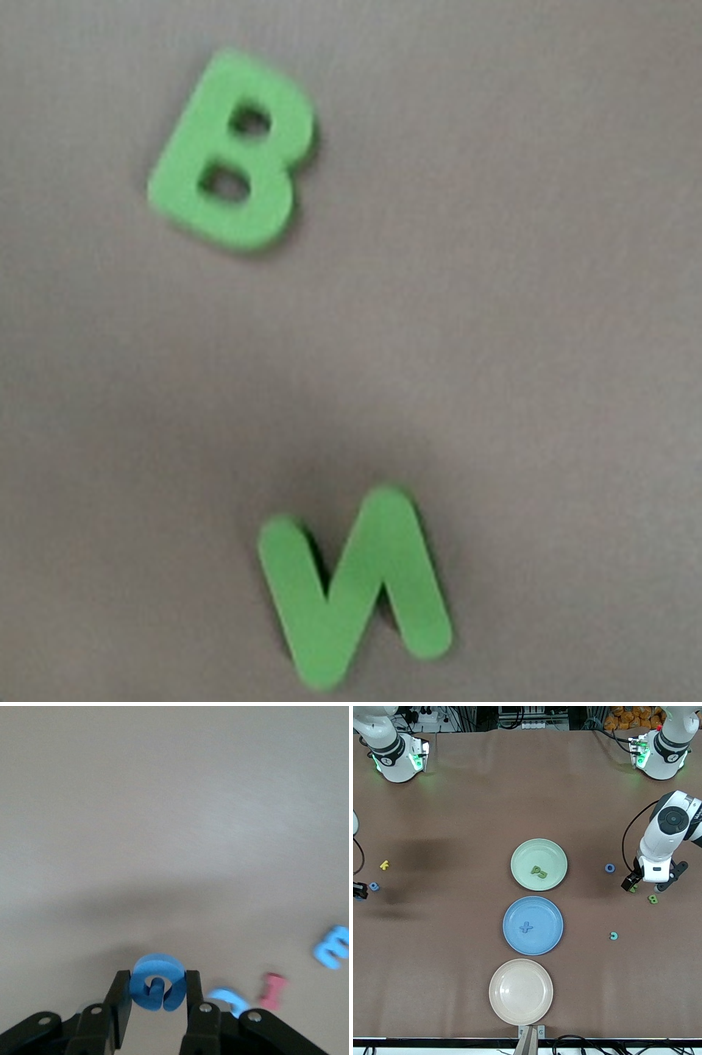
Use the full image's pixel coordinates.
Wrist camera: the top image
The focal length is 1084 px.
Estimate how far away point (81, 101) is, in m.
0.199
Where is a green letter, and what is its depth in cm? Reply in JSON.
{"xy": [358, 594], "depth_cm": 19.7}
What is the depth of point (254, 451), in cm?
20.3
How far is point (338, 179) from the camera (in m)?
0.200
